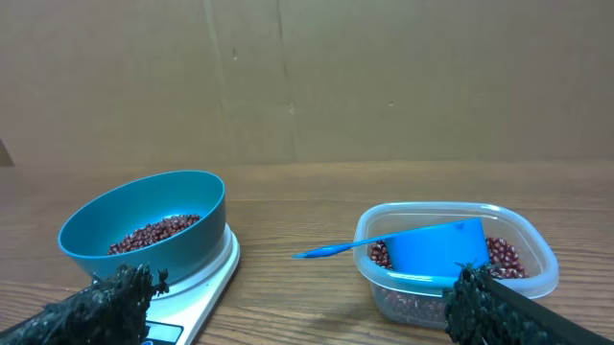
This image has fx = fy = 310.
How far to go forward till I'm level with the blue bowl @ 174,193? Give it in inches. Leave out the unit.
11.4
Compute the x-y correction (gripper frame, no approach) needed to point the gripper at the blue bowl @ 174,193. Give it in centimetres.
left: 17.5 and down: 12.7
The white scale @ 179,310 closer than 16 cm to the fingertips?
no
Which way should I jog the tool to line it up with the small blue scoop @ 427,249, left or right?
right
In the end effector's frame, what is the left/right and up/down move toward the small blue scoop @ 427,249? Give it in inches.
right: 3.8 and down: 3.4
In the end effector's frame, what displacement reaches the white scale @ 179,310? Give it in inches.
left: 4.8, down: 7.0 and forward: 5.7
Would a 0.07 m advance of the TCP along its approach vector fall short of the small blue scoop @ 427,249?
yes
